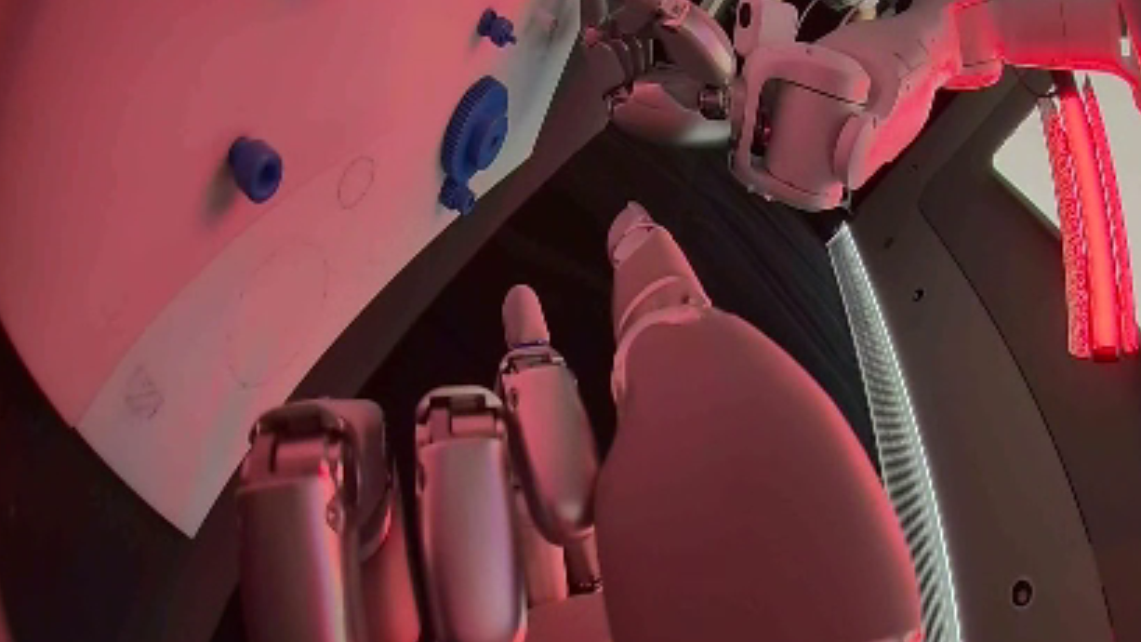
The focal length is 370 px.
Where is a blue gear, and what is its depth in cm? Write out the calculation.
Location: (475, 132)
Opposite edges: (441, 201), (500, 84)
Apparent size = sqrt((500 - 441)**2 + (201 - 84)**2) = 131 px
Actual size ~ 7.4 cm
Distance = focal length * actual size / apparent size = 370 * 7.4 / 131 = 20.9 cm
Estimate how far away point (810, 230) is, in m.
2.369
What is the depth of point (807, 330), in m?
1.612
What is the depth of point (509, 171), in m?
0.336
